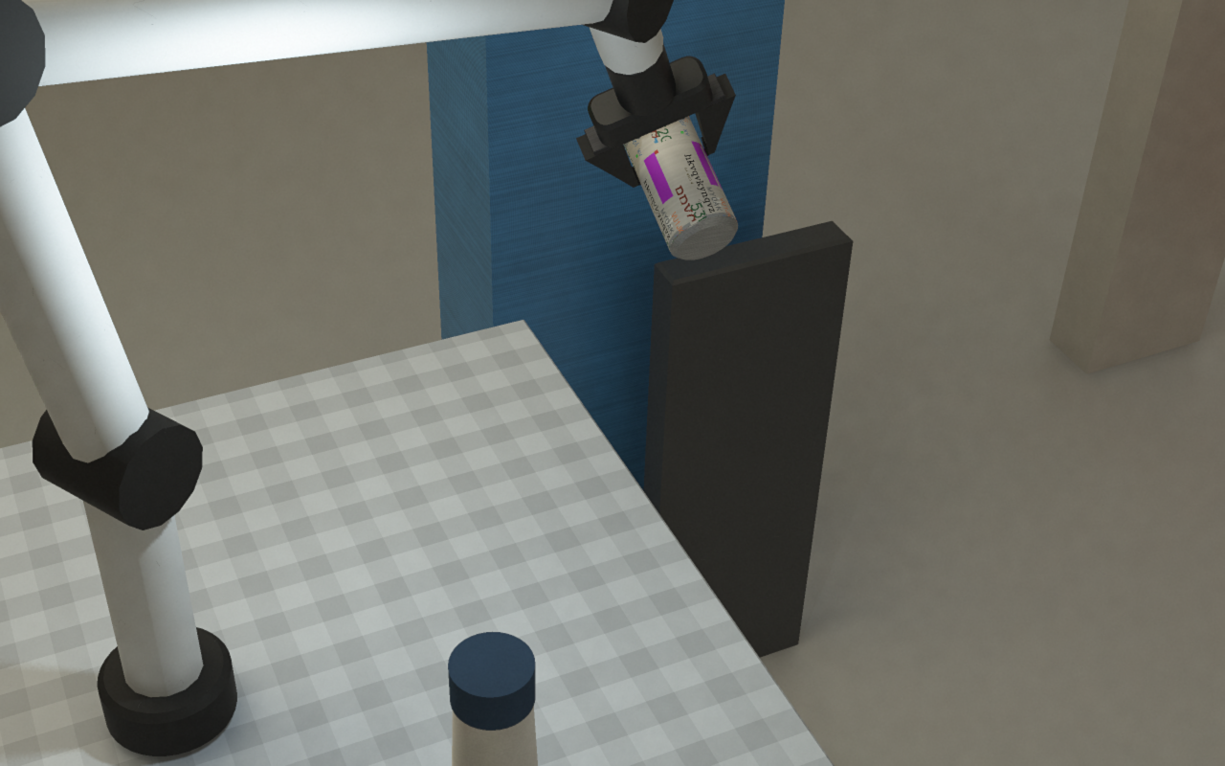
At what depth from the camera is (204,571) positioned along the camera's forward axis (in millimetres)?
1019

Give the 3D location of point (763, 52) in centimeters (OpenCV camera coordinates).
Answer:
(16.4, -36.0, 179.3)

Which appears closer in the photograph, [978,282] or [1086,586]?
[1086,586]

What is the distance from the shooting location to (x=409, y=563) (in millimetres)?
1028

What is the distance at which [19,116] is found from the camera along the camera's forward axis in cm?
66.2

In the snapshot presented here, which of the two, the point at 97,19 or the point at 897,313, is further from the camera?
the point at 897,313

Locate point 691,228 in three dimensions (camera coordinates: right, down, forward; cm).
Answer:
(5.6, -11.0, 117.5)

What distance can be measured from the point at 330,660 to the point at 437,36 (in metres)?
0.366

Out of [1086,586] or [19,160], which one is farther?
[1086,586]

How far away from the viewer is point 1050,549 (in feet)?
7.941

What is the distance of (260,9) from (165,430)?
20.5cm

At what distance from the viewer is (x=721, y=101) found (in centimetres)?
114.4

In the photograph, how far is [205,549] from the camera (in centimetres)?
103.4

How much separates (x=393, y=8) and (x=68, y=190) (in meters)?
2.500

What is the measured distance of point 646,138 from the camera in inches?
47.51

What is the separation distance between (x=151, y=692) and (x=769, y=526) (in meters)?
1.269

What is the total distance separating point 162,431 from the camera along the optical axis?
2.590ft
